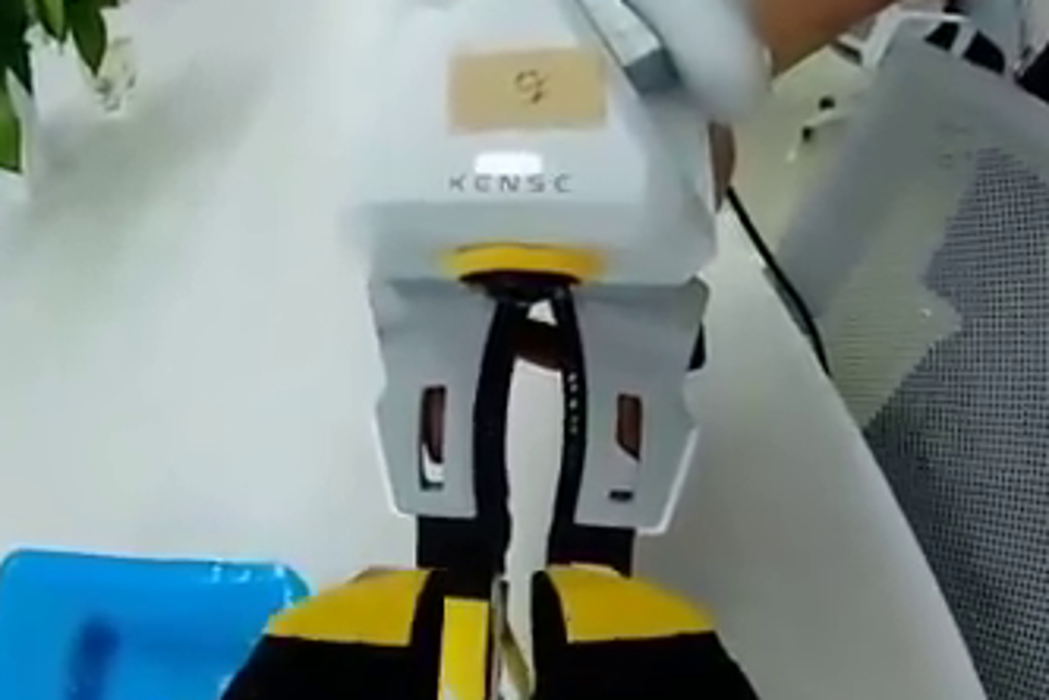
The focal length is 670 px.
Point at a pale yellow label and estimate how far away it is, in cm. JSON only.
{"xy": [527, 86], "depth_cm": 10.4}
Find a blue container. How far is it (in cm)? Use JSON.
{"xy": [102, 647], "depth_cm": 20.1}
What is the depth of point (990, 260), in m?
0.256
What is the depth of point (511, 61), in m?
0.106
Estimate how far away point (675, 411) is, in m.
0.157
